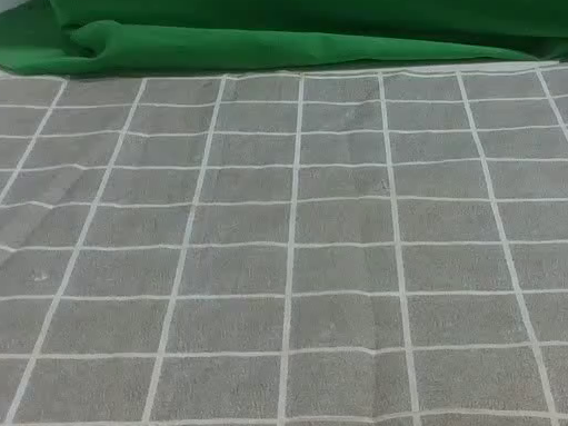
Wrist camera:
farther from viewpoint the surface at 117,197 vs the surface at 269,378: the surface at 117,197
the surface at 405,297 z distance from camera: 400 mm
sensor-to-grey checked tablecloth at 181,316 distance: 400 mm
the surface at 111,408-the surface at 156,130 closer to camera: the surface at 111,408
